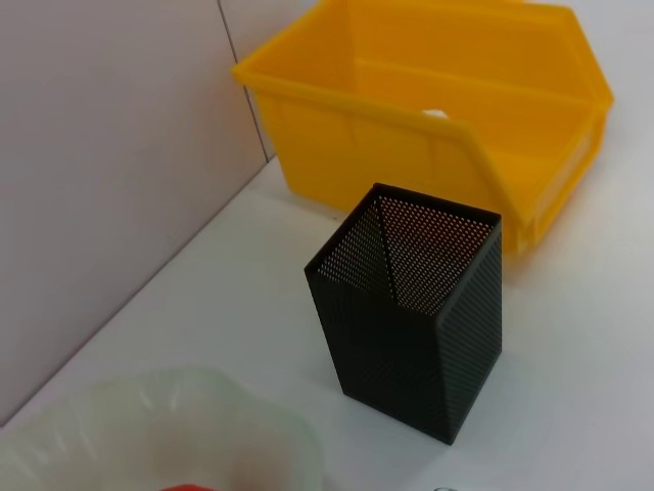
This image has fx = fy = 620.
front-most of point [219, 84], point [117, 29]:
Point [117, 29].
camera-to-point [61, 427] distance:
33.9 centimeters.
point [215, 140] compared to point [35, 80], nearer:
Point [35, 80].
depth order point [347, 345] vs point [221, 304] - farther:
Point [221, 304].
Euclidean distance point [117, 29] to point [221, 304]:
19.5 centimeters.
